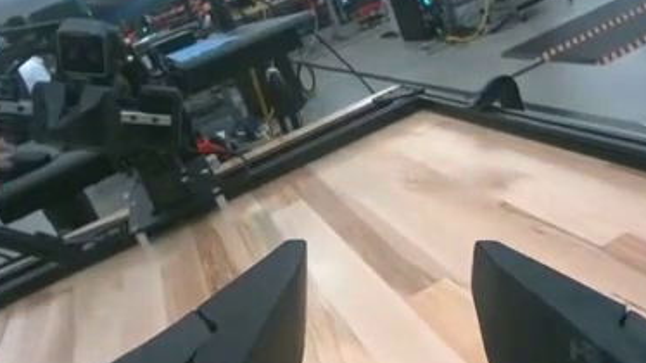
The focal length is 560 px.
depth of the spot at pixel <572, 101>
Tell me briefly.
Around 2683 millimeters.
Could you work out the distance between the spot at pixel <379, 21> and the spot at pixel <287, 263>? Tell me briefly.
~5046 millimeters
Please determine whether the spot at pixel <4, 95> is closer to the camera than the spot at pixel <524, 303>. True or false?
False
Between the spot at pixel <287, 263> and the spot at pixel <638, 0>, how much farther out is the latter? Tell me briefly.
It's 3596 millimeters deeper.
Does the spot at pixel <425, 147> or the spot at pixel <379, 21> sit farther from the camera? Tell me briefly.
The spot at pixel <379, 21> is farther.
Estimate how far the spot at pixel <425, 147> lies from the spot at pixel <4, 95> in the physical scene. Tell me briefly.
Straight line: 440 millimeters.
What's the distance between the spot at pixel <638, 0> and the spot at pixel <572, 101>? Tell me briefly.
My estimate is 1600 millimeters.
